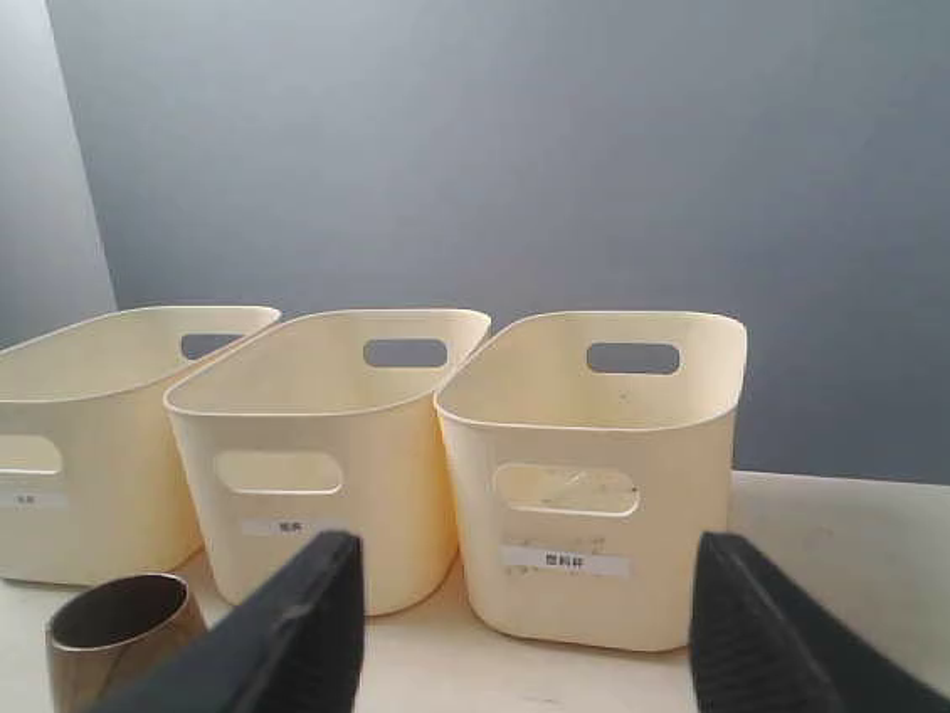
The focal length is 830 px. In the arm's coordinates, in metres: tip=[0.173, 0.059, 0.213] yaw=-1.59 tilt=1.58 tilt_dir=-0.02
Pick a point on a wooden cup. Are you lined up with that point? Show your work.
Wooden cup: pixel (118, 646)
Going straight down, the gripper lands: below the image
Error right in the image ≈ -0.204 m
Error up in the image ≈ 0.217 m
Image right, in the arm's axes = (cos(yaw), sin(yaw)) = (cos(-1.59), sin(-1.59)) = (-0.019, -1.000)
Image up, in the arm's axes = (-sin(yaw), cos(yaw)) = (1.000, -0.019)
Move = error right × image right + error up × image up = -0.204 × (-0.019, -1.000) + 0.217 × (1.000, -0.019) = (0.221, 0.200) m
Goal = tip + move = (0.173, 0.059) + (0.221, 0.200) = (0.394, 0.259) m
Distance to move = √(0.221² + 0.200²) = 0.298 m
Lined up (within 0.02 m)? 0.298 ≥ 0.02, so no
